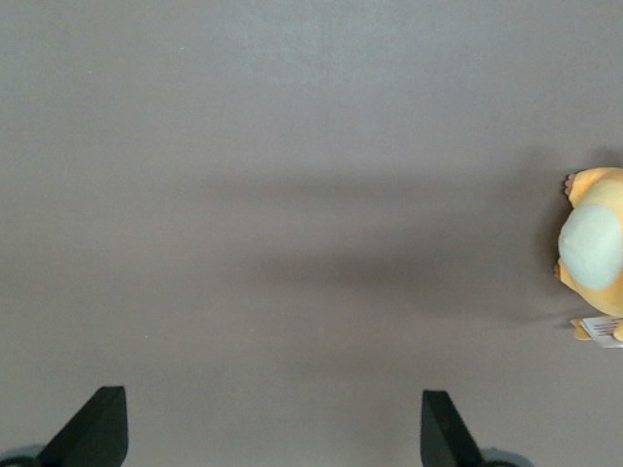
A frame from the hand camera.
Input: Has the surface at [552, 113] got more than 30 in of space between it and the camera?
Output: nope
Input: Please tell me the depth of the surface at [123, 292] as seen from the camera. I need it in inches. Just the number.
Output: 24.1
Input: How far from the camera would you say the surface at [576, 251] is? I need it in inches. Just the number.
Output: 19.7
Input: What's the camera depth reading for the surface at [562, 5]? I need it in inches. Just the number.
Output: 19.6
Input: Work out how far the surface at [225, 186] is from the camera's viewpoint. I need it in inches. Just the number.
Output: 22.3
